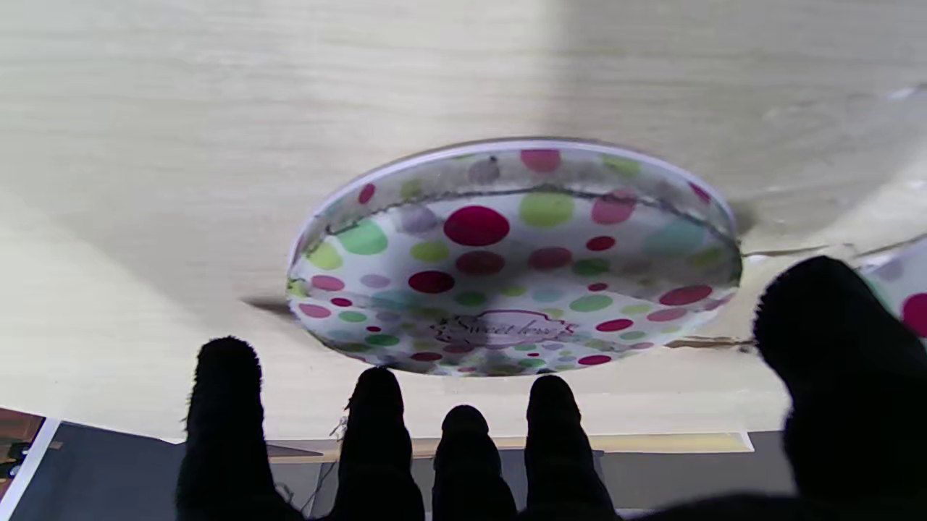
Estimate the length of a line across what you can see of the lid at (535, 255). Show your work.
Actual size ≈ 11.1 cm
Edge pixels: (287, 269), (740, 245)
Size in pixels = sqrt((740 - 287)^2 + (269 - 245)^2) = 454 px
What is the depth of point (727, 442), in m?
0.448
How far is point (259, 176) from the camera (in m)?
0.087
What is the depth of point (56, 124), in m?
0.074
